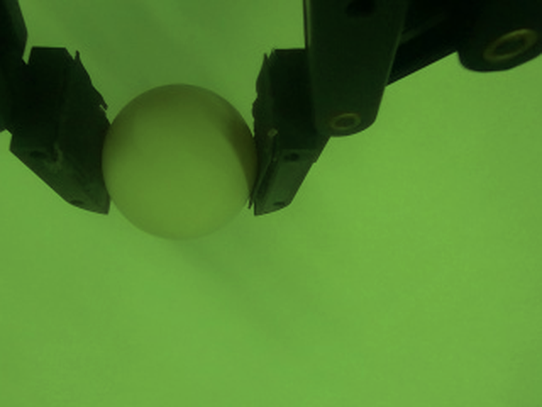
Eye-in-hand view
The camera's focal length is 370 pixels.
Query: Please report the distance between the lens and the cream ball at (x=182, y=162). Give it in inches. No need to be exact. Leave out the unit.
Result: 3
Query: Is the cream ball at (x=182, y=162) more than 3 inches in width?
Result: No.
